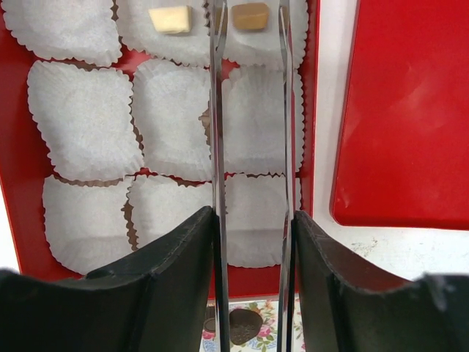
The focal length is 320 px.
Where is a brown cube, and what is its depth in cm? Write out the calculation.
Pixel: (252, 17)
Opposite edges: (232, 16), (268, 16)
Size in the image = 268 - 232 = 36 px
Actual size ≈ 2.5 cm
Distance = focal length · actual size / size in the image = 320 · 2.5 / 36 = 22.2 cm
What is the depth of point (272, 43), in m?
0.233
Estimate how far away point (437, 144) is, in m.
0.282
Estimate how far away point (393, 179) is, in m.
0.286
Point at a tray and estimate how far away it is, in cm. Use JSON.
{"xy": [462, 69], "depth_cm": 26.7}
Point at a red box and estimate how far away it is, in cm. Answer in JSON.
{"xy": [2, 59], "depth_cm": 19.7}
